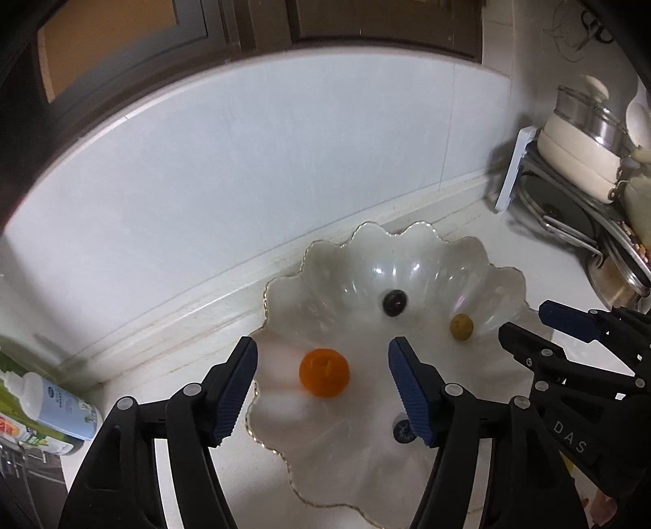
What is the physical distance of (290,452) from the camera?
5.92 inches

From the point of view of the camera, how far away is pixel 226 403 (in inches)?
2.92

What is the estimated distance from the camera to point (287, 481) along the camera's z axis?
0.171 m

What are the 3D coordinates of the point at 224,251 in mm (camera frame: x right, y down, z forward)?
(-99, -25, 238)

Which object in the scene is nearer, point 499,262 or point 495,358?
point 495,358

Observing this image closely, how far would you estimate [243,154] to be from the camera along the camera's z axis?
0.593ft

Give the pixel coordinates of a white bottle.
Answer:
[57, 403]

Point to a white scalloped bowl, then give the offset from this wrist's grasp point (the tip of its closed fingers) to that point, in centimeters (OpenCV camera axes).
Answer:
[407, 252], offset (9.5, -6.0, 13.5)

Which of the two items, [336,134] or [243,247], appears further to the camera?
[243,247]

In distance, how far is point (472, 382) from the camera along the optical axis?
202 millimetres

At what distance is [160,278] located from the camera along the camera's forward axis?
21.7 centimetres

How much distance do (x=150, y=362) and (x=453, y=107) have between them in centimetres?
51.6

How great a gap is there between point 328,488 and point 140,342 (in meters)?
0.258

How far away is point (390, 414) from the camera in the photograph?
0.200 metres

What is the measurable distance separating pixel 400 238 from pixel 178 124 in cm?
24.1

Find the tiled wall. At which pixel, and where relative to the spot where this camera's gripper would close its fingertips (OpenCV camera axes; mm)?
(244, 163), offset (-65, -129, 56)

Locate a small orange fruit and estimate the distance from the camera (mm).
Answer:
[324, 371], 199 mm

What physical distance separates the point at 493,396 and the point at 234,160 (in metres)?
0.320

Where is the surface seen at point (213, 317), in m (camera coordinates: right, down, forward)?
(-0.127, 0.048, 0.270)

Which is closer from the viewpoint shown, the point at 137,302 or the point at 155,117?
the point at 155,117

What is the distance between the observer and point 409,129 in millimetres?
238
